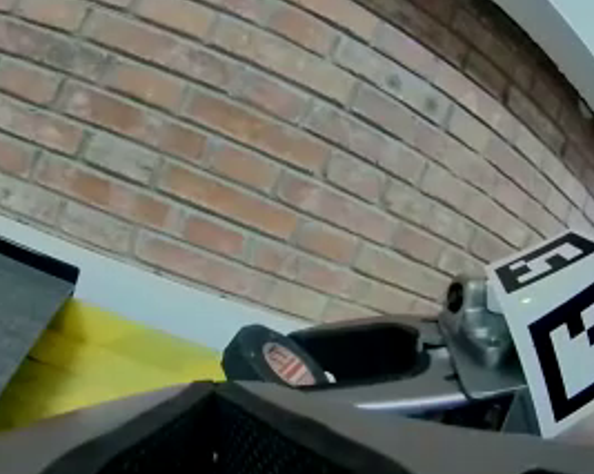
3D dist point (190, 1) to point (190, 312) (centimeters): 46
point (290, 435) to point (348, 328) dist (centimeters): 17
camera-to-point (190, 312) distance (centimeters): 46
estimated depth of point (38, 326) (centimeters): 19
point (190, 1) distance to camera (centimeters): 41
